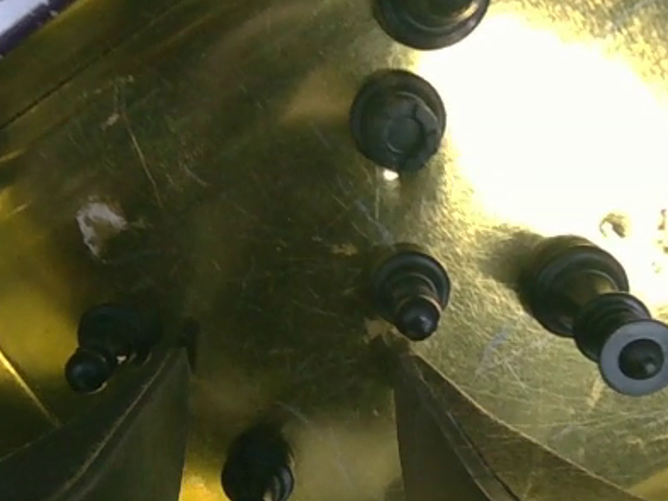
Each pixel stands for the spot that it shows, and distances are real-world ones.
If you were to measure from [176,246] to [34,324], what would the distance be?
0.04 metres

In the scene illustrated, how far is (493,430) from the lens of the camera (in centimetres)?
10.1

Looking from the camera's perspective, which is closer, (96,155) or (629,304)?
(629,304)

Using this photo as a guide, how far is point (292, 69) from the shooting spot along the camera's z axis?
13.8 cm

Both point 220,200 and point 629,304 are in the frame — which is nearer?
point 629,304

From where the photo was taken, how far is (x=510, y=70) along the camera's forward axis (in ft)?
0.45

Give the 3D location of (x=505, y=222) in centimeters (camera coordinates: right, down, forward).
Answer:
(3.3, -0.5, 14.5)

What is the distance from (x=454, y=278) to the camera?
0.486ft

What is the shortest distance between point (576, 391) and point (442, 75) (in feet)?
0.23

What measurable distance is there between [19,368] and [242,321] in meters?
0.05

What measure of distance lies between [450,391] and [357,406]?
4.1 cm

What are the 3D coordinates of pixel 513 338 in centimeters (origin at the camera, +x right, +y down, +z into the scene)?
(3.7, 1.8, 15.1)

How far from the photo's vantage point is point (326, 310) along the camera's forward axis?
15.1 centimetres

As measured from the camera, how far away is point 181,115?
0.463 ft

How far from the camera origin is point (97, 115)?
0.14 meters

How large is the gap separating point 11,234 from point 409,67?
87mm

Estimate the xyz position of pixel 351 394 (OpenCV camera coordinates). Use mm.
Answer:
(4, 31, 155)

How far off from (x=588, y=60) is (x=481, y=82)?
20 mm

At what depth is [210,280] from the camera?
0.15 metres

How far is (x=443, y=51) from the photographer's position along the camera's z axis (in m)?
0.14

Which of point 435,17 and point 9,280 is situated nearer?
point 435,17
